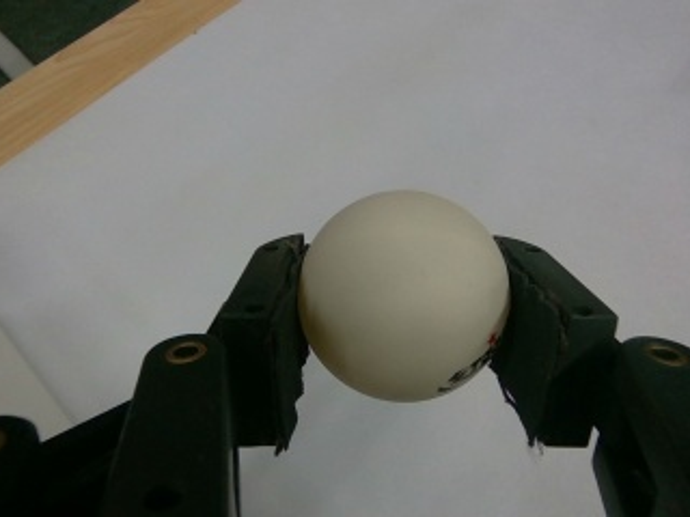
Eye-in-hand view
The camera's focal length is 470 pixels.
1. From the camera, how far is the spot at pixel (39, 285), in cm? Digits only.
26.6
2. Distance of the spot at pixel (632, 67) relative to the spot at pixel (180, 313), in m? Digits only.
0.334
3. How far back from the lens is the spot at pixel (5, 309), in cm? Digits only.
26.1
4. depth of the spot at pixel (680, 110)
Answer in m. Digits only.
0.296
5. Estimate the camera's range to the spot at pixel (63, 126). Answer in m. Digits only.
0.320
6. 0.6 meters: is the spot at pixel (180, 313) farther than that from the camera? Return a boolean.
False
